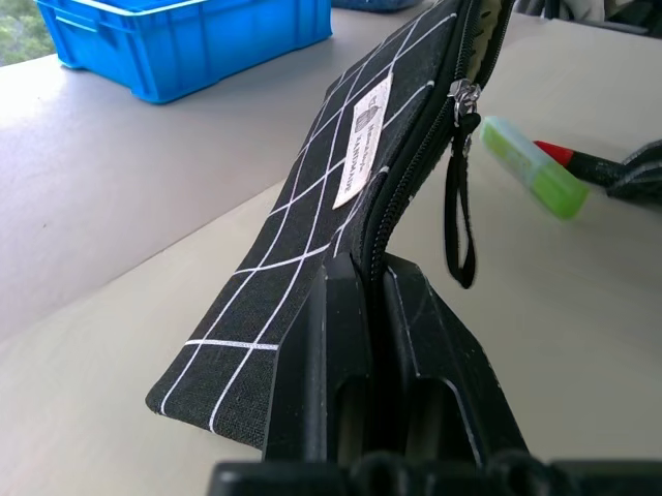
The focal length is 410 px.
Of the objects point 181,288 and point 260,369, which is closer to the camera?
point 260,369

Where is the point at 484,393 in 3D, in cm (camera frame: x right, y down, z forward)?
(2.3, 2.1, 6.0)

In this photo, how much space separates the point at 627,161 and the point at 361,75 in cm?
20.4

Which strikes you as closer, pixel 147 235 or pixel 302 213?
pixel 302 213

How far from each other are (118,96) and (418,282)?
40.4cm

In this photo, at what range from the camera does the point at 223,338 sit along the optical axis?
5.84 inches

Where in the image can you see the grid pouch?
(352, 197)

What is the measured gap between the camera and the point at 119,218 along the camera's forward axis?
9.80 inches

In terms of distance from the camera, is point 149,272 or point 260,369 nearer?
point 260,369

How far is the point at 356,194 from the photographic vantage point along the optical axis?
0.134 meters

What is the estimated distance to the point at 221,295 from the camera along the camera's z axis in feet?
0.586

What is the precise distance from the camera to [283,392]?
61 millimetres

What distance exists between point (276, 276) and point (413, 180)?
0.076 meters

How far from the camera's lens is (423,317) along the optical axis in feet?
0.222

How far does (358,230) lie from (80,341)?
161mm

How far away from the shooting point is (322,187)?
17.2 centimetres

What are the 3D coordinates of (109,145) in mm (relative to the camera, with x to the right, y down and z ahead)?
(-171, -80, 314)

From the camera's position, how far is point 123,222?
24.6cm
